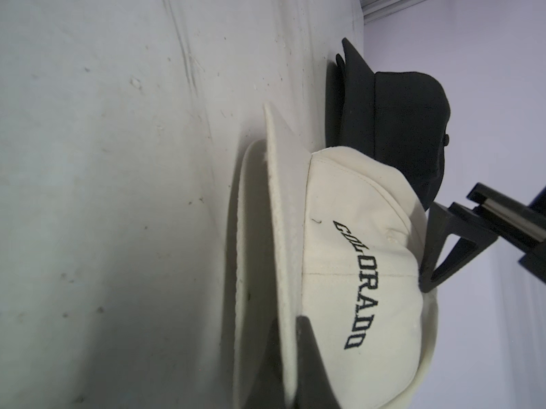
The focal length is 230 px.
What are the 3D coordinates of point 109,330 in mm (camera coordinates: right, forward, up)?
(-58, 87, -42)

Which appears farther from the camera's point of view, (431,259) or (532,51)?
(532,51)

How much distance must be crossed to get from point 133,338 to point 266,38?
19.3cm

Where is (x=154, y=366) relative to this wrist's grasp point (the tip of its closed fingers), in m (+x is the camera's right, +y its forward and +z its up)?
(-0.055, 0.003, -0.013)

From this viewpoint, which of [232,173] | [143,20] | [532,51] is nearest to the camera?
[143,20]

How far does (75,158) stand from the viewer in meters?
0.080

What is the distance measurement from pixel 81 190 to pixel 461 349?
485 mm

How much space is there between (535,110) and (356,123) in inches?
13.84

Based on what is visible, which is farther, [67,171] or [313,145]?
[313,145]

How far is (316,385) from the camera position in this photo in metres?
0.062

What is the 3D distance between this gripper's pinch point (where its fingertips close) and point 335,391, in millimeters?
79

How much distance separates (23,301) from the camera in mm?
70

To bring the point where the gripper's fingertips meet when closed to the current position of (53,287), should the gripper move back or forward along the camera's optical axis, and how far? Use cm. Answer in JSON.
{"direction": "back", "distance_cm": 2.1}

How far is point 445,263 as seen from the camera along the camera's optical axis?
0.201 meters

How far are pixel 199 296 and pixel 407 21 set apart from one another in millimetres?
674

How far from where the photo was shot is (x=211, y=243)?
0.126 metres

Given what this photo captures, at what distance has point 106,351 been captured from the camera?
0.086 m

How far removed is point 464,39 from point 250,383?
635mm

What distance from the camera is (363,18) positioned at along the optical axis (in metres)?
0.516

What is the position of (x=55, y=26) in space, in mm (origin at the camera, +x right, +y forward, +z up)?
(-69, 76, 53)

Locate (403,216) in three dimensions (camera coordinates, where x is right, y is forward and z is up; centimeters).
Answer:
(11.5, 19.4, -1.0)

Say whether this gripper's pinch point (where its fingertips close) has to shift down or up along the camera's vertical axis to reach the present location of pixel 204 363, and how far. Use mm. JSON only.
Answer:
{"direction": "down", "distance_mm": 25}

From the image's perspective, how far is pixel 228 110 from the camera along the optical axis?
0.458 ft

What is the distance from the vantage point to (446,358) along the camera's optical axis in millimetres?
345

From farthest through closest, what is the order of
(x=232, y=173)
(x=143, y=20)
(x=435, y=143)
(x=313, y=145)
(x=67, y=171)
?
(x=435, y=143) → (x=313, y=145) → (x=232, y=173) → (x=143, y=20) → (x=67, y=171)

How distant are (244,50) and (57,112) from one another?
0.373ft

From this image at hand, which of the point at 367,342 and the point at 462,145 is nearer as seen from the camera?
the point at 367,342
